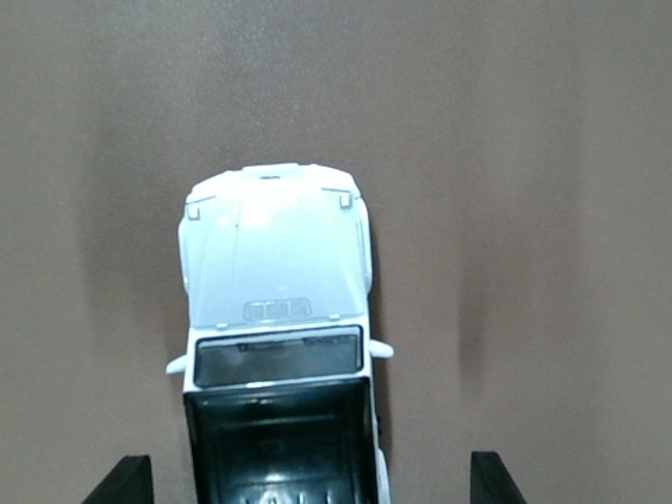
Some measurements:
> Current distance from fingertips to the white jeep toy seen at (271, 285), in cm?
6.2
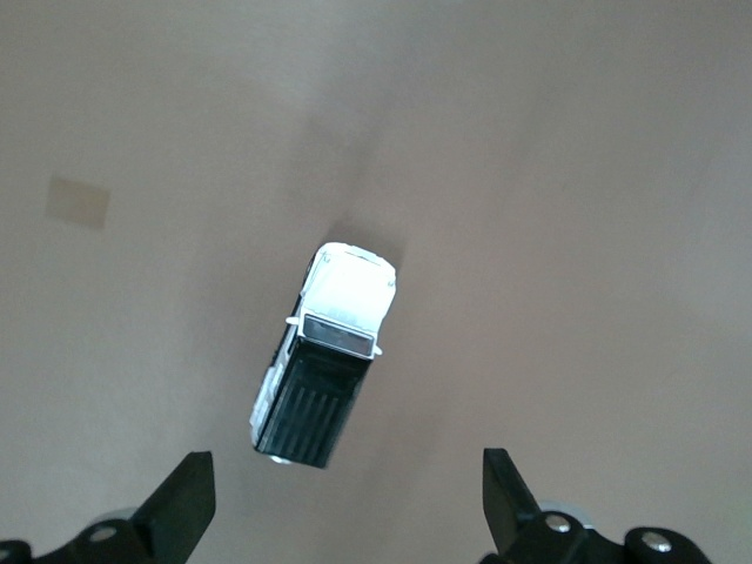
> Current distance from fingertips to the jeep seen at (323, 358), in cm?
9.0
